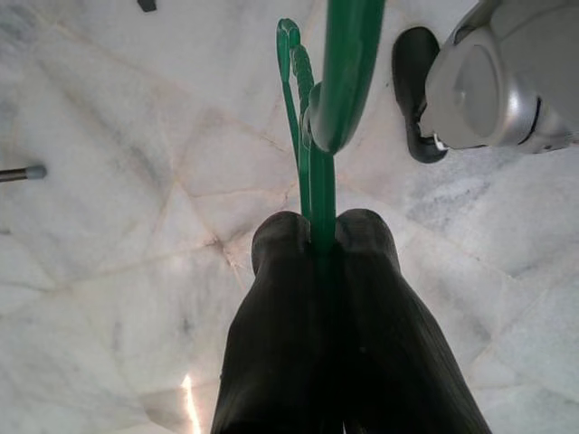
**How far does pixel (18, 122) sit from pixel (524, 278)? I need it in millimeters.**
945 millimetres

**Hey, which is nearer the camera, pixel (524, 278) or pixel (386, 24)?**
pixel (386, 24)

**Tell me how far into the scene pixel (176, 351) sits, measured from the camera. I need it in millimeters.**
788 millimetres

**which of pixel (259, 50) and pixel (18, 122) does the camera see from farther away**
pixel (18, 122)

**Measured from the camera, is pixel (365, 78) farther than pixel (242, 83)? (yes/no)**
no

**Estimate, in the real 3D scene, the distance from pixel (176, 351) to pixel (242, 83). I need it in millimeters.**
573 millimetres

